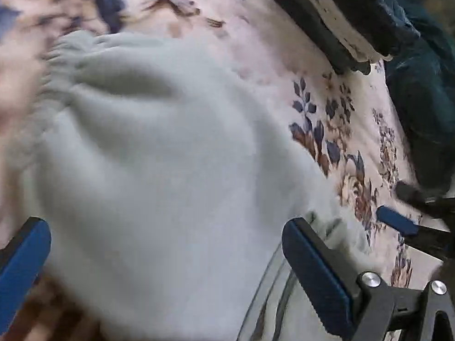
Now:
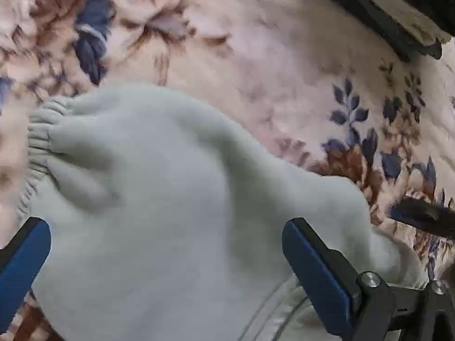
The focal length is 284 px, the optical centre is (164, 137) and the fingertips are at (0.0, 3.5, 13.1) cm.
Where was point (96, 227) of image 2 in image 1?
[121, 177]
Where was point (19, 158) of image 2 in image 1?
[22, 96]
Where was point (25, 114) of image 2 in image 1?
[30, 50]
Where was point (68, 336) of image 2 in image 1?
[88, 302]
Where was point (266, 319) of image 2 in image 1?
[275, 275]
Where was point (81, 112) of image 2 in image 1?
[120, 45]
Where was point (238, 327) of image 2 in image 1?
[252, 288]
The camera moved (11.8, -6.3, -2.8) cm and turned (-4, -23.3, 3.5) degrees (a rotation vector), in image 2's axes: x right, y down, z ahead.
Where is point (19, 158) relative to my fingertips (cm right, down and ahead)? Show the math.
Match in image 1: (22, 96)
Lens distortion: large, but it has little effect on this depth
Without the rotation = (22, 96) rotated by (4, 23.3, -3.5) degrees = (144, 85)
Parallax in x = 144 - 19 = 125 px
Pixels from centre = 144 - 164 = -20 px
Depth = (focal length × move right - pixels from centre × move ahead) / parallax = (284 × 11.8 - (-20) × (-2.8)) / 125 = (3351.2 - 56) / 125 = 3295.2 / 125 = 26.4 cm
Right of the camera ≈ -14.9 cm
Down from the camera ≈ 2.1 cm
From the fingertips = (right, down, depth) - fingertips = (-14.9, 2.1, 26.4) - (0.0, 3.5, 13.1) = (-14.9, -1.4, 13.3) cm
Is that point where the fingertips would close? no
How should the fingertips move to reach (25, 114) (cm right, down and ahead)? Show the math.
Match in image 1: (30, 50)
Lens distortion: large, but it has little effect on this depth
Without the rotation = (30, 50) rotated by (4, 23.3, -3.5) degrees = (148, 42)
Parallax in x = 148 - 25 = 123 px
Pixels from centre = 148 - 164 = -16 px
Depth = (focal length × move right - pixels from centre × move ahead) / parallax = (284 × 11.8 - (-16) × (-2.8)) / 123 = (3351.2 - 44.8) / 123 = 3306.4 / 123 = 26.9 cm
Right of the camera ≈ -14.5 cm
Down from the camera ≈ -2.3 cm
From the fingertips = (right, down, depth) - fingertips = (-14.5, -2.3, 26.9) - (0.0, 3.5, 13.1) = (-14.5, -5.8, 13.8) cm
Is that point where the fingertips would close? no
